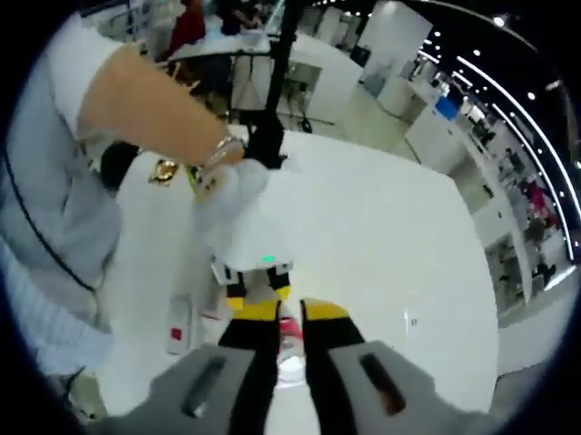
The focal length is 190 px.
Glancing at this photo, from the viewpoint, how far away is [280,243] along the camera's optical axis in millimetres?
124

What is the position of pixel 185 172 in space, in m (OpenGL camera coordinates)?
(-0.213, 0.088, -0.334)

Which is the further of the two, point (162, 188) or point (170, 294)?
point (162, 188)

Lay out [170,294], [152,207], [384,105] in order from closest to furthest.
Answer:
[170,294]
[152,207]
[384,105]

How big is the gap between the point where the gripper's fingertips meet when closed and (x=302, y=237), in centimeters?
4.1

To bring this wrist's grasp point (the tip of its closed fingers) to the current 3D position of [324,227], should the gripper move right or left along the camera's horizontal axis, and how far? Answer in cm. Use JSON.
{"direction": "right", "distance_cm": 4.9}

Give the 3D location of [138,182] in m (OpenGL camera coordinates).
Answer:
(-0.317, 0.070, -0.295)

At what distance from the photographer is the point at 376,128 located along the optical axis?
225.5 cm

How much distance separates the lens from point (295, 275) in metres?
0.289

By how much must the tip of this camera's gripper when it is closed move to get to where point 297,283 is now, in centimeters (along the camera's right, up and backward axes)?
(-0.3, -4.9, -15.6)

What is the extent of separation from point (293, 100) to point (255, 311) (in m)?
2.209

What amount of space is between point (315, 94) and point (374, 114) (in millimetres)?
1446

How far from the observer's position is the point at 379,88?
285.4cm

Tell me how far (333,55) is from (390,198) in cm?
172.4

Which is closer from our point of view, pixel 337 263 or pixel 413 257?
pixel 337 263

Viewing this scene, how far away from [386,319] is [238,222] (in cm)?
32.0

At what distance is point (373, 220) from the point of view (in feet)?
1.264

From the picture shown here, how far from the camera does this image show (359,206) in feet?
1.297

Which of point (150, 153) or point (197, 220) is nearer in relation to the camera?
point (197, 220)

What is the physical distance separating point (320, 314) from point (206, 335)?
21.2cm

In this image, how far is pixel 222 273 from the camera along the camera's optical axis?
7.68 inches

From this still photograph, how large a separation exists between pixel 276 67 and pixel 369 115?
249.3cm

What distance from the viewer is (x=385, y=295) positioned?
0.989ft

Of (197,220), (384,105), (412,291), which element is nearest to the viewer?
(197,220)

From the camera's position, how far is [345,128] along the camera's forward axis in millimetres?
2001

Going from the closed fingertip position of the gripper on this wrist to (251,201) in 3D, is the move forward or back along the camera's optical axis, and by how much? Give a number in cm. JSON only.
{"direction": "back", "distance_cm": 2.0}

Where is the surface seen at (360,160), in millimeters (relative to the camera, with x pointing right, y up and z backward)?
(190, 152, -484)
